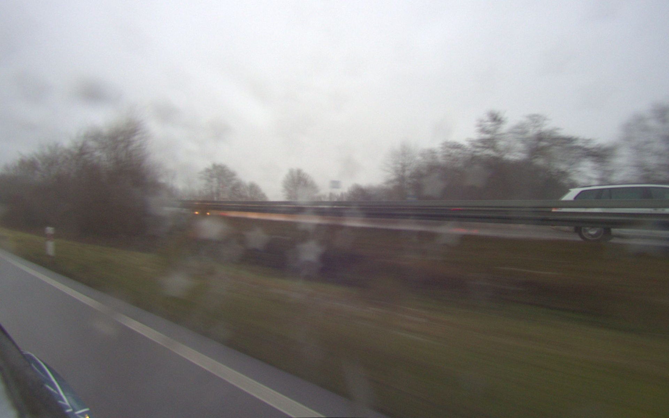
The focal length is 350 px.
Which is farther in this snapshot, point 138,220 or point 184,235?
point 138,220

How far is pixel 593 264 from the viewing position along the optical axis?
19.7ft

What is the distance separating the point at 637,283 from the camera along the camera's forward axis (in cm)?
532

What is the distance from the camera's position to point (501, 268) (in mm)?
6793

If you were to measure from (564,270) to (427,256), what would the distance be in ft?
9.02

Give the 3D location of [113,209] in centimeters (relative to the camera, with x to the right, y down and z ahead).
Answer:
(-1264, 8, 2039)

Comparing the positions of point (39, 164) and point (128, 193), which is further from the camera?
point (39, 164)

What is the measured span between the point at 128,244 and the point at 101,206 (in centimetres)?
572

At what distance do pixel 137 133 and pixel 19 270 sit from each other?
11.7 meters

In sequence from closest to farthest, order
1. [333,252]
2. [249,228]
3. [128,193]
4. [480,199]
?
[480,199], [333,252], [249,228], [128,193]

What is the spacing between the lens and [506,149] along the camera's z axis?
41.0 metres

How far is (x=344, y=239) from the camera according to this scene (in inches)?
359

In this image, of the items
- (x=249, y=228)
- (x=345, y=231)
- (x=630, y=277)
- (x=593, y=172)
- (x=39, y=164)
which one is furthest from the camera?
(x=39, y=164)

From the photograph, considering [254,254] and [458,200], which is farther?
[254,254]

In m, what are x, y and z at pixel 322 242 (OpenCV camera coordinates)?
(-0.21, 1.02, 10.49)

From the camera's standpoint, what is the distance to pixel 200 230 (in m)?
15.7

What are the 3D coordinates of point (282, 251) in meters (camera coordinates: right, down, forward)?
(-1.41, 1.28, 10.58)

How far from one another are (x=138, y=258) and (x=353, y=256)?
27.0 feet

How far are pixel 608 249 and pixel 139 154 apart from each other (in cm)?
1972

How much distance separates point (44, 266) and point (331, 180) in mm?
18153

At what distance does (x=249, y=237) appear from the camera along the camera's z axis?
12.9 metres

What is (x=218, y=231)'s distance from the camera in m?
15.0

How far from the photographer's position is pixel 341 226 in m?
11.2
